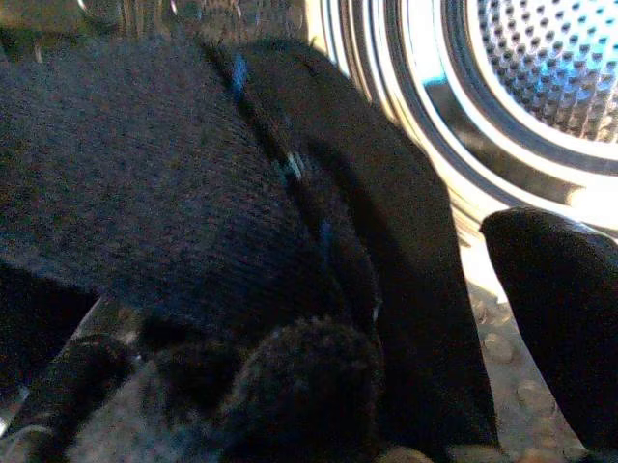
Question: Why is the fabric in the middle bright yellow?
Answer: It isn't yellow; it's dark, nearly black.

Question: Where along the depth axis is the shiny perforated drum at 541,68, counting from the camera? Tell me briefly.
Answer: That's 37.9 cm.

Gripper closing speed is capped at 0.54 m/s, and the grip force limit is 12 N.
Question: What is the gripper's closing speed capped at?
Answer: The closing speed is capped at 0.54 m/s.

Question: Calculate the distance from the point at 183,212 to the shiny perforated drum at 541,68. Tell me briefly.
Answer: About 43.8 cm apart.

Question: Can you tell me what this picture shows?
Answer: It shows a close-up of dark fabric, with black gripper-like shapes at the edges, inside what looks like the shiny metal drum of a washer or dryer.

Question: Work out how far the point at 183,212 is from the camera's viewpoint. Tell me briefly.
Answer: It's about 5.3 cm away.

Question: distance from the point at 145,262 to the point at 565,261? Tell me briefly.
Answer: Estimated: 7.4 cm.

